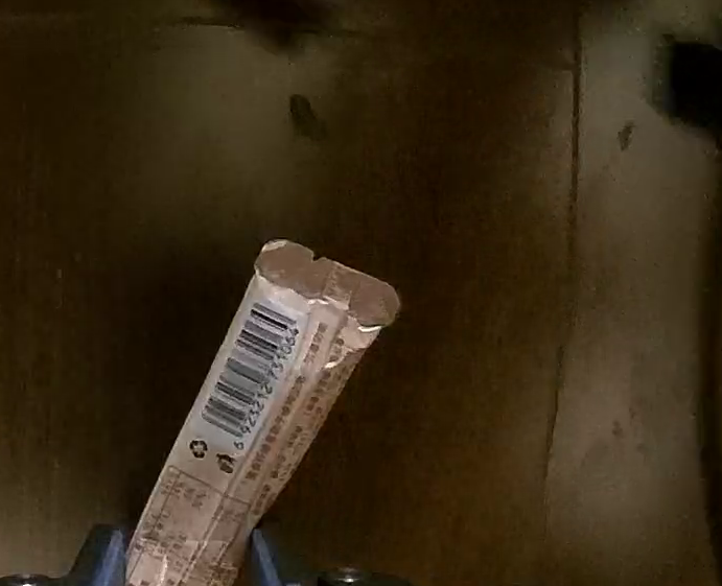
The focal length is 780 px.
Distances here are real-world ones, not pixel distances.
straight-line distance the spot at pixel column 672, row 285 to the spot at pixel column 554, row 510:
60 millimeters.
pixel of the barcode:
column 270, row 366
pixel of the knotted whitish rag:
Not in frame.
